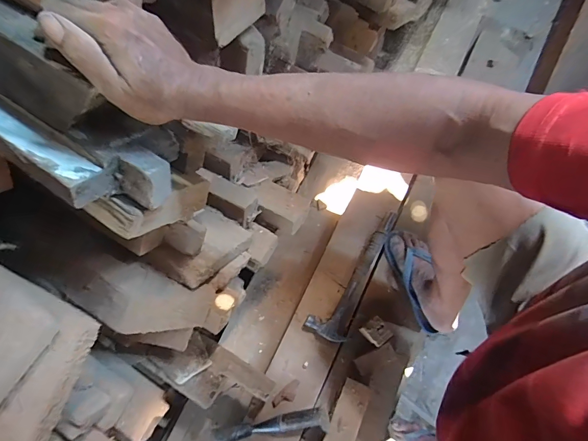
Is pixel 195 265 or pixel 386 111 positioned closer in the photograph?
pixel 386 111

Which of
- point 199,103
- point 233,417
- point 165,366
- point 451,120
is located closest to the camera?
point 451,120

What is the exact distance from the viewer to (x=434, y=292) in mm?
729

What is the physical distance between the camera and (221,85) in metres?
0.321

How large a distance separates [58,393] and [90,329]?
84 mm

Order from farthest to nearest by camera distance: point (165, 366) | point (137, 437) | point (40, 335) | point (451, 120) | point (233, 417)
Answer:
point (233, 417)
point (165, 366)
point (137, 437)
point (40, 335)
point (451, 120)

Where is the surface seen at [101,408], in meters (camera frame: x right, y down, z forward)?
(-0.299, 0.291, 0.542)

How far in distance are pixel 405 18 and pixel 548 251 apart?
2.610 feet

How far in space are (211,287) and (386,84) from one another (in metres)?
0.447

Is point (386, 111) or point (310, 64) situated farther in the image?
point (310, 64)

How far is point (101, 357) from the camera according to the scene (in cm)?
65.0

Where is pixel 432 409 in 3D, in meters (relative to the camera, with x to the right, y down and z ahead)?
(0.786, 1.077, 1.988)

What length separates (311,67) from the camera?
717mm

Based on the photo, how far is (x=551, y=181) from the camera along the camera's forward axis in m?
0.238

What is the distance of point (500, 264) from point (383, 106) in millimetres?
308

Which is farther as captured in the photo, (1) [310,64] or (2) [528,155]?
(1) [310,64]

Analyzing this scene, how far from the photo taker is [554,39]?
0.404 meters

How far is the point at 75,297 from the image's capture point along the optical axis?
1.811 feet

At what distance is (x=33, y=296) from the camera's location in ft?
1.375

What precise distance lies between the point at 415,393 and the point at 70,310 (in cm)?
206.1

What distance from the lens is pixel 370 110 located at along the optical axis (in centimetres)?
29.5

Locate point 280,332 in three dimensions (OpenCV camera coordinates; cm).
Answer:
(-3.2, 27.7, 86.3)

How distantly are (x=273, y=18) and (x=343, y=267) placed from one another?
0.549 metres
